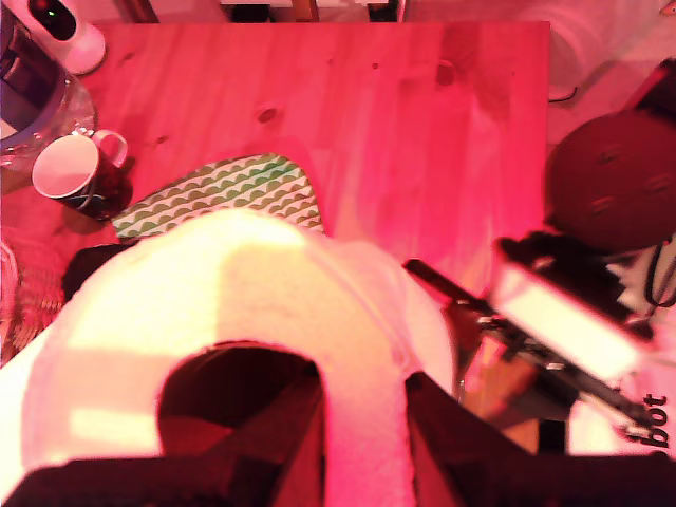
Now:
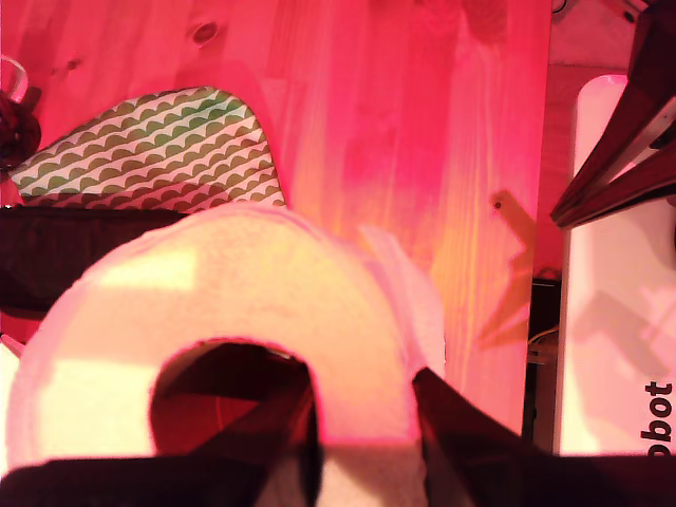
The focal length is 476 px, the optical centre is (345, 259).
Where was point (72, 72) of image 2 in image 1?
[160, 145]
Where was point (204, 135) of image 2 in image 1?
[265, 191]
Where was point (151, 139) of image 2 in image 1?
[224, 194]
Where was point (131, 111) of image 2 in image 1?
[210, 172]
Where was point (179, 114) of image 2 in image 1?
[247, 174]
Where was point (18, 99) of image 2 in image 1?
[118, 164]
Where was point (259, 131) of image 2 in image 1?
[309, 187]
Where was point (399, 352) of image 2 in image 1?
moved
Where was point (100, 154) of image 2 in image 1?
[184, 205]
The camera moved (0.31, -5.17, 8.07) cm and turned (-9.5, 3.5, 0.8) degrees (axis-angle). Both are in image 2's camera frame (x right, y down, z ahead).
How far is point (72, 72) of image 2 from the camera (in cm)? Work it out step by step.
In image 1: (160, 145)
Lens distortion: small
With the camera's turn undone = (160, 145) rotated by (9.5, -3.5, -0.8) degrees = (112, 56)
Parallax in x = 112 − 72 = 40 px
Pixels from centre = 112 − 345 = -233 px
Depth = (focal length × move right − pixels from centre × move ahead) ÷ parallax = (476 × 0.31 − (-233) × 8.07) ÷ 40 = (147.56 − (-1880.31)) ÷ 40 = 2027.87 ÷ 40 = 50.7 cm
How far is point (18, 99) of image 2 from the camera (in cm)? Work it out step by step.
In image 1: (118, 164)
Lens distortion: small
With the camera's turn undone = (118, 164) rotated by (9.5, -3.5, -0.8) degrees = (67, 77)
Parallax in x = 67 − 18 = 49 px
Pixels from centre = 67 − 345 = -278 px
Depth = (focal length × move right − pixels from centre × move ahead) ÷ parallax = (476 × 0.31 − (-278) × 8.07) ÷ 49 = (147.56 − (-2243.46)) ÷ 49 = 2391.02 ÷ 49 = 48.8 cm
